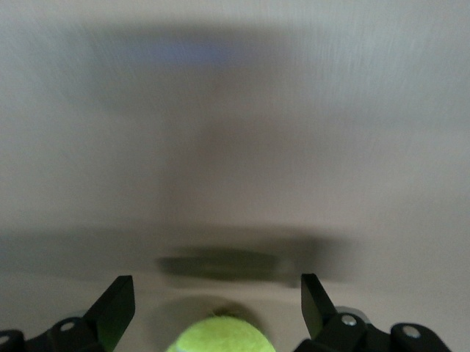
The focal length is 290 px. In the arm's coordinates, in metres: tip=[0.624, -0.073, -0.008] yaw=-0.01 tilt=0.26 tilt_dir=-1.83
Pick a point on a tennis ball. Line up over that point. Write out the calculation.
Tennis ball: pixel (217, 334)
Spot straight below the gripper: (218, 280)
Gap right in the picture: about 0.001 m
Gap up in the picture: about -0.019 m
Picture right, in the arm's axes = (cos(yaw), sin(yaw)) = (cos(-0.01), sin(-0.01)) = (1.000, -0.010)
Picture up, in the arm's axes = (-sin(yaw), cos(yaw)) = (0.010, 1.000)
Move = gap right * picture right + gap up * picture up = 0.001 * (1.000, -0.010) + (-0.019) * (0.010, 1.000) = (0.001, -0.019) m
New position = tip + move = (0.624, -0.073) + (0.001, -0.019) = (0.625, -0.092) m
Distance to move = sqrt(0.001^2 + (-0.019)^2) = 0.019 m
Already lined up (within 0.02 m)? 0.019 < 0.02, so yes
